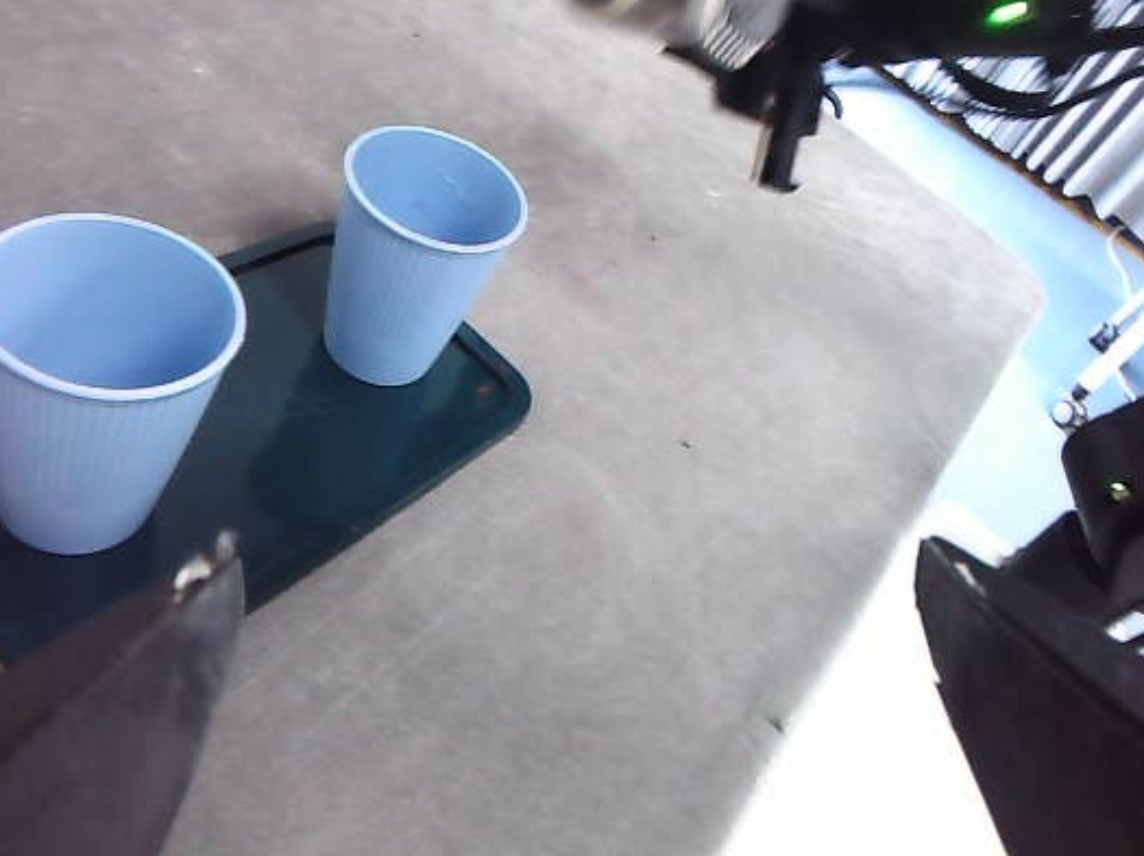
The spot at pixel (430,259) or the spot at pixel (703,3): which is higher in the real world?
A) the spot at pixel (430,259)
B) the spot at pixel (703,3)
B) the spot at pixel (703,3)
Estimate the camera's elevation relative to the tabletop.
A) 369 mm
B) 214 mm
A) 369 mm
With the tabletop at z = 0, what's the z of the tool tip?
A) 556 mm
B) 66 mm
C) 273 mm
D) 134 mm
C) 273 mm
